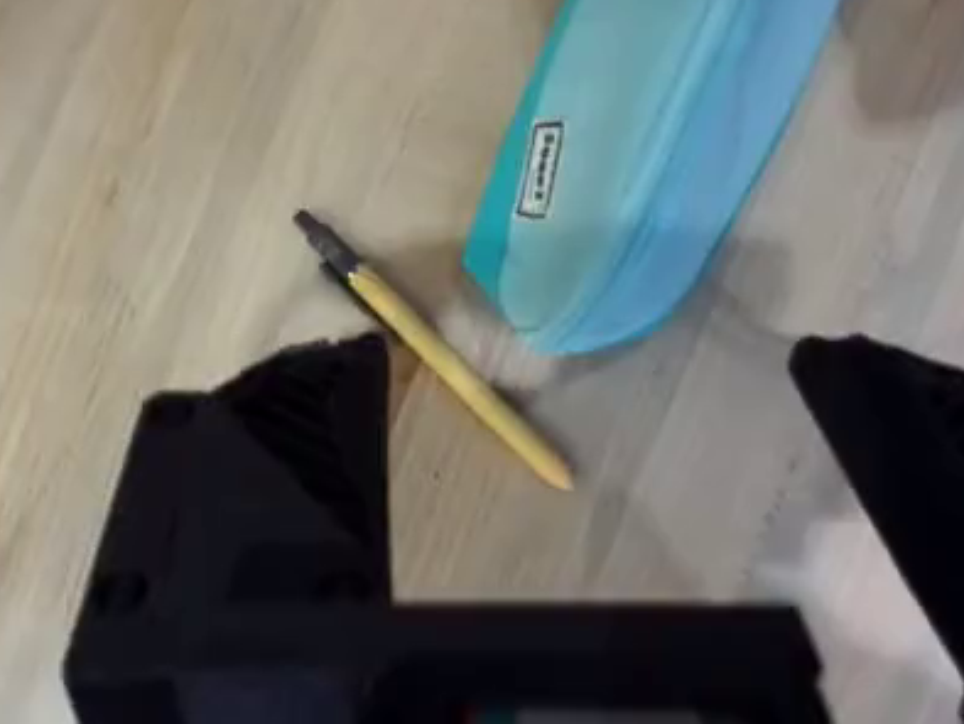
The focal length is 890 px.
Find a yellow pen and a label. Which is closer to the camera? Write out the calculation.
Yellow pen: pixel (383, 303), depth ≈ 34.1 cm
Label: pixel (548, 138), depth ≈ 28.8 cm
Compare the depths: 28.8 < 34.1
Closer to the camera: label
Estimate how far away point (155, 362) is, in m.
0.364
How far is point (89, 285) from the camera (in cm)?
37.1
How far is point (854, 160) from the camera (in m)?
0.326
